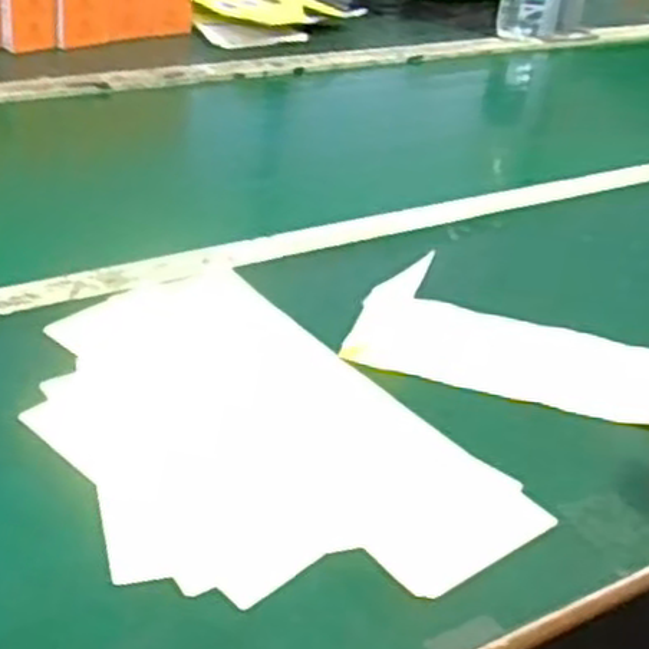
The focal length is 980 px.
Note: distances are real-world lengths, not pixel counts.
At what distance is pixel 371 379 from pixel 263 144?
866 mm

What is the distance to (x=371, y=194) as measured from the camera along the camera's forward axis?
5.234 feet

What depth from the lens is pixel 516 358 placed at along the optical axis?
727 mm

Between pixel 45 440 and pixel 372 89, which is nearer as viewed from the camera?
pixel 45 440

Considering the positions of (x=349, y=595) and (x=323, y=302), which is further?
(x=323, y=302)

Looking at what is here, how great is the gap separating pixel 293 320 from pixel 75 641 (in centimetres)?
31.2

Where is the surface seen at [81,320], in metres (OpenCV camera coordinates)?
(-0.176, -0.003, 0.709)

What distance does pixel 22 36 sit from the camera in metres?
1.231

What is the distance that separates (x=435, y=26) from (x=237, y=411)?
1020 millimetres

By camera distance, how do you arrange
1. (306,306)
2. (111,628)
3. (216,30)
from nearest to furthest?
(111,628)
(306,306)
(216,30)

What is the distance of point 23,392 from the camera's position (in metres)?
0.640

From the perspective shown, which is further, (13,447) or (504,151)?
(504,151)

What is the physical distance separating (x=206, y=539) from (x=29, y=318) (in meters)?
0.261

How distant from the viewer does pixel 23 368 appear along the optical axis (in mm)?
662

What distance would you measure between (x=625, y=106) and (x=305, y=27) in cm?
86.7

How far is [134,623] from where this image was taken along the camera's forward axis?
19.24 inches

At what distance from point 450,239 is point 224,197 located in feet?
2.206

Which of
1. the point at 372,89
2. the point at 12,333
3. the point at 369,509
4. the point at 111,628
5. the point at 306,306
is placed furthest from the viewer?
the point at 372,89

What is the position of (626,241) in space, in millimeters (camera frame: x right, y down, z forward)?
(275, -75, 904)

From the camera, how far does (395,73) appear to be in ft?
4.885

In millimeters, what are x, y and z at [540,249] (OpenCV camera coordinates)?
(192, -67, 881)

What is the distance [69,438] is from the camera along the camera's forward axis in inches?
23.78

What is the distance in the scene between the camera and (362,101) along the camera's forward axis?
1498 millimetres
